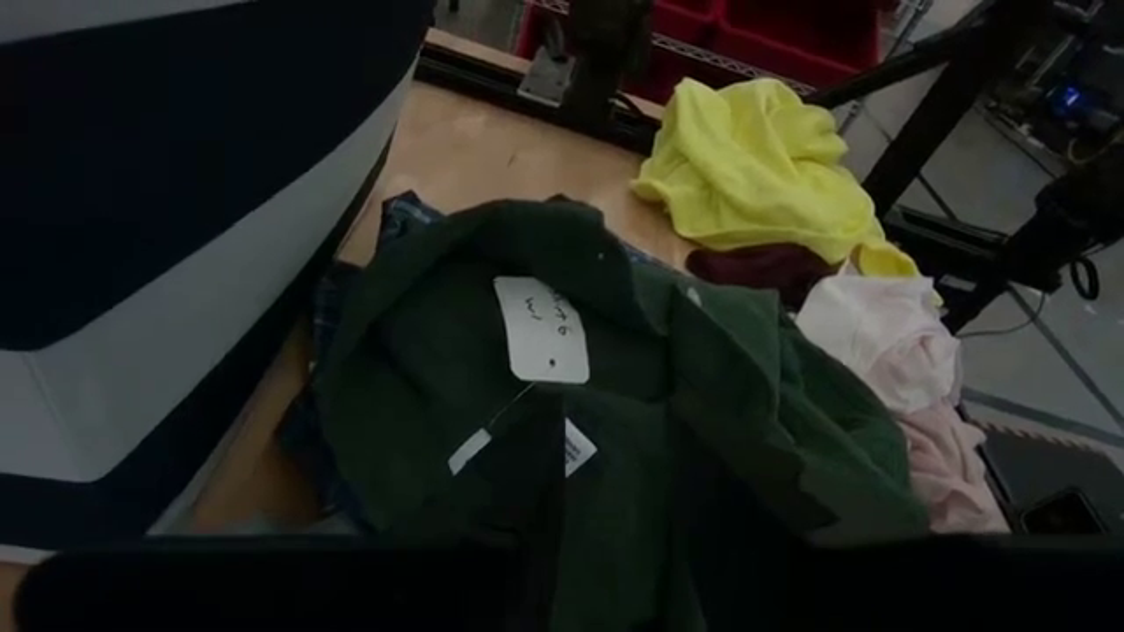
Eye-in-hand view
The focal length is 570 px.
In real life, the white tag at column 540, row 329 is about 43 mm long.
The range from the camera to the white tag at column 540, row 329 is 216 mm.
From the image, the width of the white tag at column 540, row 329 is estimated at 30 mm.
